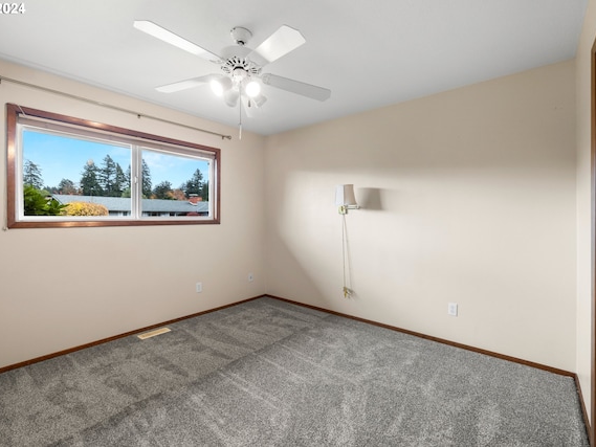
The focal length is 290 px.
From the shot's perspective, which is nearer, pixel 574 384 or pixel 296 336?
pixel 574 384

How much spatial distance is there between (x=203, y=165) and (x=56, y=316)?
220 centimetres

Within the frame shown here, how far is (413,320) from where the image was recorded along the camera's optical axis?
3044 millimetres

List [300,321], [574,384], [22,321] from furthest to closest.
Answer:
[300,321] → [22,321] → [574,384]

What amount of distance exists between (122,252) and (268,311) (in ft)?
5.97

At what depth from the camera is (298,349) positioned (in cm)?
280

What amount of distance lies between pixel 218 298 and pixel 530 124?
12.7ft

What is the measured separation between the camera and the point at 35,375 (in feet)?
7.93

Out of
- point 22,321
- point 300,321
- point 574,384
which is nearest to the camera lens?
point 574,384

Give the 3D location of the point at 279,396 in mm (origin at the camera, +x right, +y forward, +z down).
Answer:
(-127, 2070, 1209)

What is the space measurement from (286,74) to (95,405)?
2.82 m

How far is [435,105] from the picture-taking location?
2857 millimetres

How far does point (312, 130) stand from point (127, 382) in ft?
10.9

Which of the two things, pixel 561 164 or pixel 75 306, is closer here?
pixel 561 164

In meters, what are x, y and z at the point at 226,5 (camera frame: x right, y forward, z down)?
(-0.41, 1.73, -1.26)

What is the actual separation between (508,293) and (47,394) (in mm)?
3643

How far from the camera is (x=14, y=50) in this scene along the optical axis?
2.29 metres

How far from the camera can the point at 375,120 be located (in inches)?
130

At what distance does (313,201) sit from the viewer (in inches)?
156

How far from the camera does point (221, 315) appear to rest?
3.75 m

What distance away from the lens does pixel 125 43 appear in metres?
2.16

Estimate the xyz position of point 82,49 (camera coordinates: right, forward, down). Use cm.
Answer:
(-158, 226, -128)

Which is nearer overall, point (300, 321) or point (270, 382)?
point (270, 382)
